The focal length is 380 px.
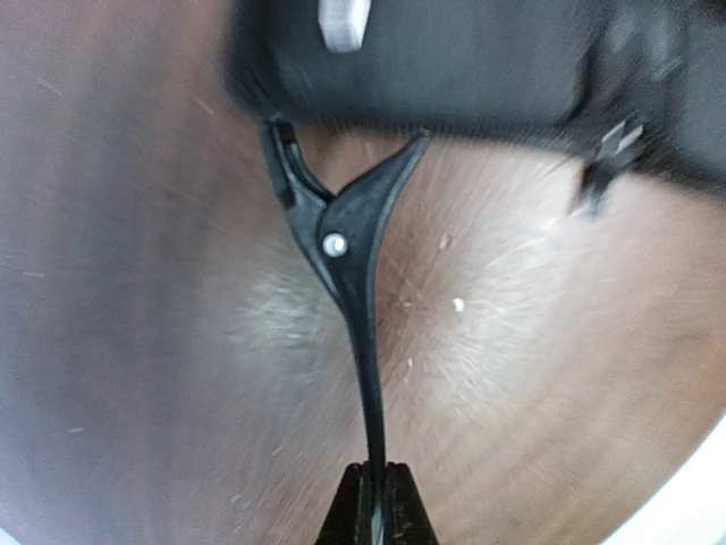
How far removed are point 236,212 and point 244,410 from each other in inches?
2.89

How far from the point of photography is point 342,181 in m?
0.10

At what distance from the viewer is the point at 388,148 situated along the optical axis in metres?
0.10

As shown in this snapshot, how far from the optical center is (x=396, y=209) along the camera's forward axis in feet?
0.34

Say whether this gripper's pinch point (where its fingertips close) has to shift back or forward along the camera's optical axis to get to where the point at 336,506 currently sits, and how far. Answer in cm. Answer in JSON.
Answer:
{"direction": "back", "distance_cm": 2.1}

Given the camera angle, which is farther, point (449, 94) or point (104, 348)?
point (104, 348)

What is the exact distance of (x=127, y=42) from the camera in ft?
0.29

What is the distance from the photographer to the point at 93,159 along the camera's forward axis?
10.3 cm

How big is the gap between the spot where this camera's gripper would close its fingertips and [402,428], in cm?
3.9

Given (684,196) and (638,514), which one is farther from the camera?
(638,514)

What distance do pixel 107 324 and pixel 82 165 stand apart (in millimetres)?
61

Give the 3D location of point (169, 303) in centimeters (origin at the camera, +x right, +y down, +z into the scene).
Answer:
(-7.0, 0.7, 12.0)

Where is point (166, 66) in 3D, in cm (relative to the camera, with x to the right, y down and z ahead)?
(-6.3, -6.7, 9.3)

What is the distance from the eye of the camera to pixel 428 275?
0.363ft

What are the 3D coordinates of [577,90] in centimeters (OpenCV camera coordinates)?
(5.4, -5.1, 8.2)

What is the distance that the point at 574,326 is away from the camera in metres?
0.11

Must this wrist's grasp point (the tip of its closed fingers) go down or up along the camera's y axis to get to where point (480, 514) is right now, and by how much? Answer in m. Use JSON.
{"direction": "down", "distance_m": 0.051}

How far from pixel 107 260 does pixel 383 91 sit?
0.11 metres

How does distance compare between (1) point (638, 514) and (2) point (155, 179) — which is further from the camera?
(1) point (638, 514)

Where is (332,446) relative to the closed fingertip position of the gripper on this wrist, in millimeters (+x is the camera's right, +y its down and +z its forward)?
(-16, 9, 43)

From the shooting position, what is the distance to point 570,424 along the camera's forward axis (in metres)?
0.13

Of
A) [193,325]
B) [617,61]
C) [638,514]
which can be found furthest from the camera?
[638,514]

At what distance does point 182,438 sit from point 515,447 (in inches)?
5.43

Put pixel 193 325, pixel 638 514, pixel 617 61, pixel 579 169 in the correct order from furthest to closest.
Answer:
pixel 638 514 > pixel 193 325 > pixel 579 169 > pixel 617 61

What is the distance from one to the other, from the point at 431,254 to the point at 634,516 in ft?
0.63

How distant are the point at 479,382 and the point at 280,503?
106 mm

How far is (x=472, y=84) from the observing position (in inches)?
3.41
